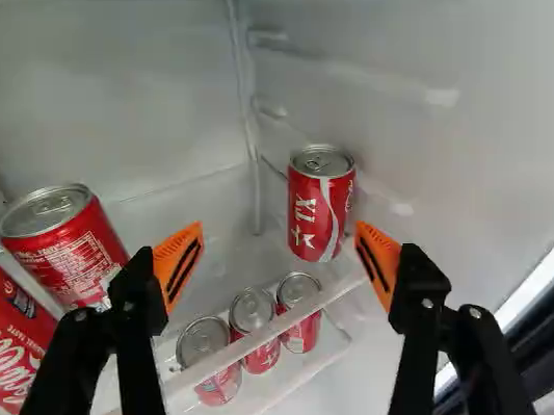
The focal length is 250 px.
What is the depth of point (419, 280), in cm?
10.8
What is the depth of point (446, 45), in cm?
13.6
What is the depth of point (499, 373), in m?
0.084
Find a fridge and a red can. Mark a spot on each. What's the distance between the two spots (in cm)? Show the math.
Fridge: pixel (93, 77), depth ≈ 27.7 cm
Red can: pixel (319, 211), depth ≈ 20.4 cm
Offset in the image plane ≈ 28.3 cm
Depth offset = 27.7 - 20.4 = 7.3 cm
Total distance = sqrt(offset in the image plane^2 + depth offset^2) = sqrt(28.3^2 + 7.3^2) = 29.2 cm
